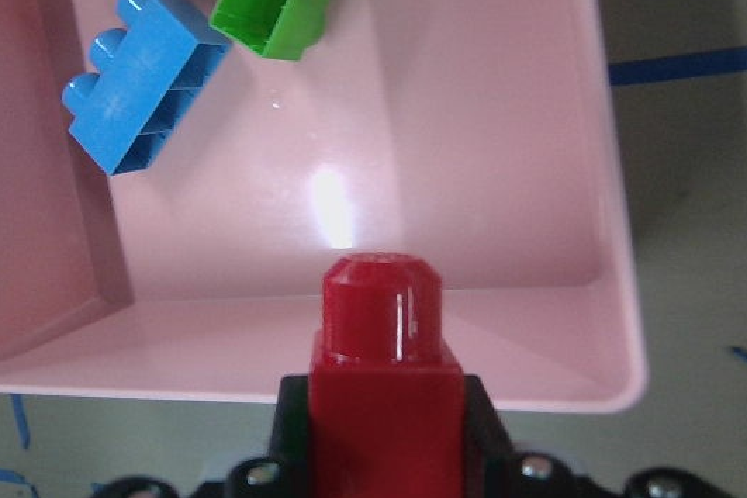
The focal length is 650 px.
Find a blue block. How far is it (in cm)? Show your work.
Location: (155, 65)
Edge pixels: (86, 151), (188, 2)
Span in the image = sqrt((188 - 86)**2 + (151 - 2)**2) = 181 px
Actual span ~ 9.8 cm
Depth = focal length * actual span / span in the image = 650 * 9.8 / 181 = 35.2 cm
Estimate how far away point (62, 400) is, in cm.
45.4
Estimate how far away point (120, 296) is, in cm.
41.3
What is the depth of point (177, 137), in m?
0.379
